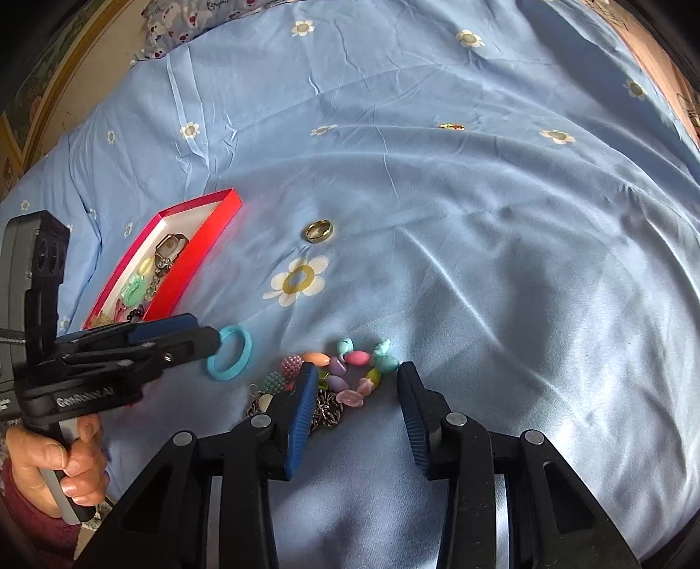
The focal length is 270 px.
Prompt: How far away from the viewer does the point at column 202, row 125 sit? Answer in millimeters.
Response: around 417 mm

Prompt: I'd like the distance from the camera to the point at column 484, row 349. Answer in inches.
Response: around 4.3 in

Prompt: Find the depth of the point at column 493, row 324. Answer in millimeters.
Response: around 115 mm

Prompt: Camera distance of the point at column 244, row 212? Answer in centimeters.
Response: around 29.9 cm

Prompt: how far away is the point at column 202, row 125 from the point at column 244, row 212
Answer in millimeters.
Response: around 349 mm

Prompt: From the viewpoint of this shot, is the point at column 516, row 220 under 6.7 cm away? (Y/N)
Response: N

